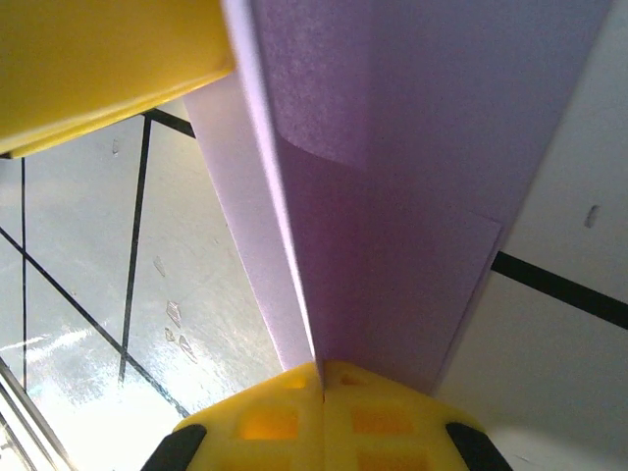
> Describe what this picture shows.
A yellow gripper holds a folded purple sheet of what looks like paper above a pale surface marked with black lines, with a yellow object at the upper left.
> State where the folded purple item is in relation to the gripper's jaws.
The folded purple item is held between the gripper's yellow jaws.
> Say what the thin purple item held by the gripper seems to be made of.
Paper or thin card
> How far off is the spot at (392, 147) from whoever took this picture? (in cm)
I'd estimate 7.9 centimeters.
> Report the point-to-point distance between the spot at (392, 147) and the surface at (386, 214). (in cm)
roughly 1.4 centimeters
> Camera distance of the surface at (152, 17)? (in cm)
4.9 centimeters or so.
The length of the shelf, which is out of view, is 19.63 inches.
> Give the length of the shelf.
19.63 inches
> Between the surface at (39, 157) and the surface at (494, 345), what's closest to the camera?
The surface at (494, 345) is closest.
